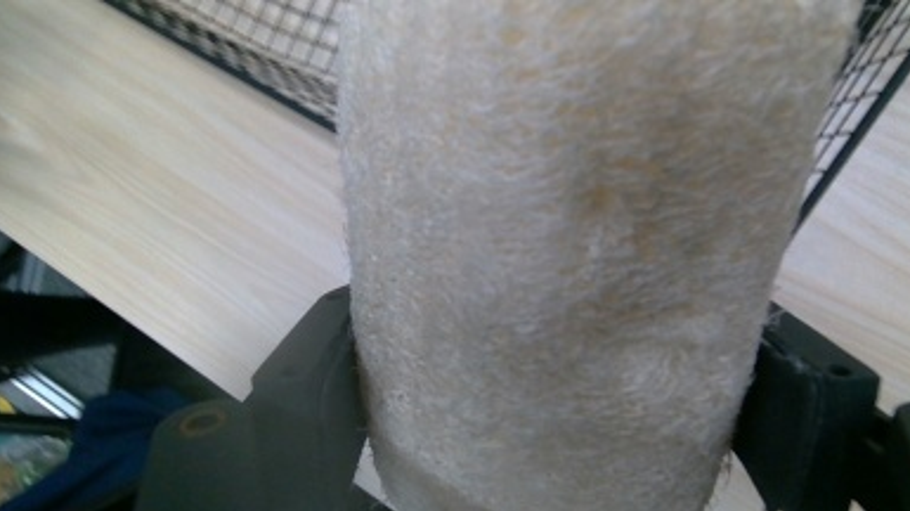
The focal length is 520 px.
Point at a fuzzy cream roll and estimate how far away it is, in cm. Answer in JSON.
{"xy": [577, 136], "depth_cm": 4.9}
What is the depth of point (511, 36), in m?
0.046
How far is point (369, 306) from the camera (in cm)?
6.9
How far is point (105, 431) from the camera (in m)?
0.395
